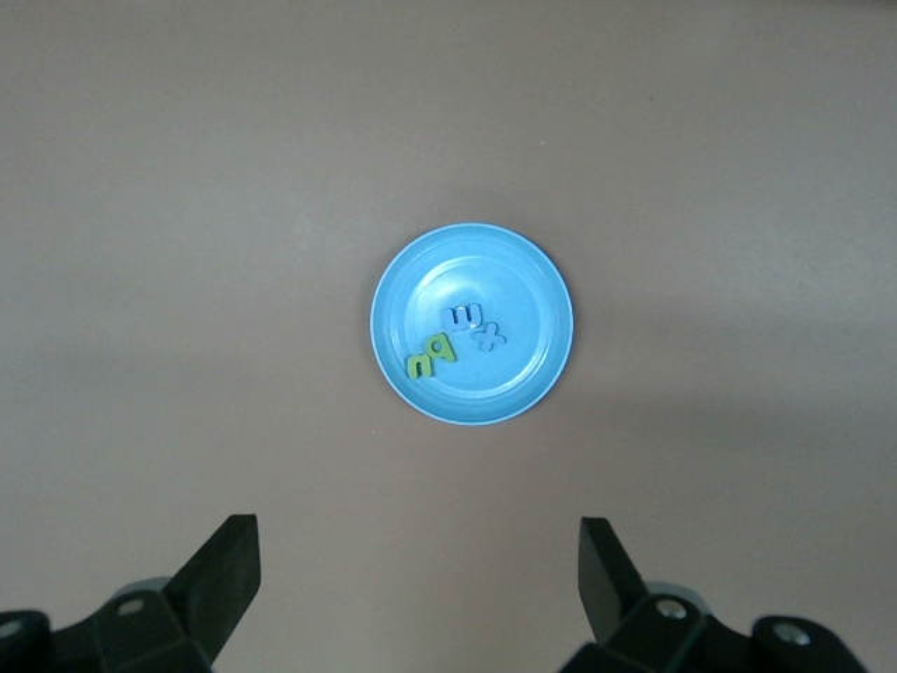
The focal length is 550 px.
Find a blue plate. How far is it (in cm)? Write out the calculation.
Location: (471, 311)
Opposite edges: (370, 323), (572, 323)
Apparent size = 572 - 370 = 202 px
Physical size ≈ 20.1 cm
Depth = focal length · physical size / apparent size = 550 · 20.1 / 202 = 54.7 cm
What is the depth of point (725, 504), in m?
0.560
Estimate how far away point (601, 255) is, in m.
0.540
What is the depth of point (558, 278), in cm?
52.4
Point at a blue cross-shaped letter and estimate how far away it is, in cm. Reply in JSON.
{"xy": [491, 337], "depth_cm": 55.2}
